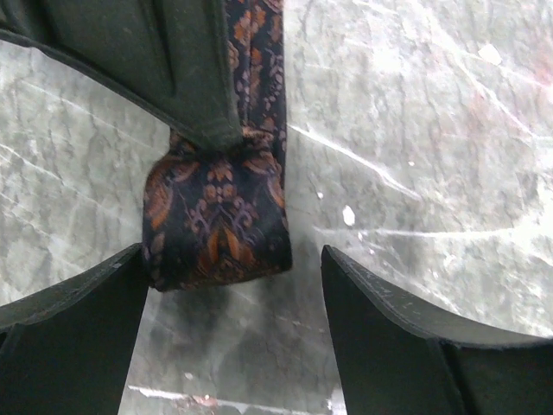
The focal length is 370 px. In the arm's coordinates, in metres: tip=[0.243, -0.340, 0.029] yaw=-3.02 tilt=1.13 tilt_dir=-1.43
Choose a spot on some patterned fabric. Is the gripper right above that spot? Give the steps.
Patterned fabric: at (214, 224)
Going straight down, the gripper lands at: (235, 253)
Offset right in the picture: about -0.003 m
Offset up in the picture: about 0.005 m
Picture right, in the arm's axes = (cos(yaw), sin(yaw)) = (cos(-3.02), sin(-3.02)) = (-0.993, -0.121)
Picture up, in the arm's axes = (-sin(yaw), cos(yaw)) = (0.121, -0.993)
Move = offset right * picture right + offset up * picture up = -0.003 * (-0.993, -0.121) + 0.005 * (0.121, -0.993) = (0.004, -0.005) m
Goal = tip + move = (0.243, -0.340) + (0.004, -0.005) = (0.247, -0.345) m
Distance to move = sqrt(0.004^2 + (-0.005)^2) = 0.006 m
Lined up (within 0.02 m)? 0.006 < 0.02, so yes
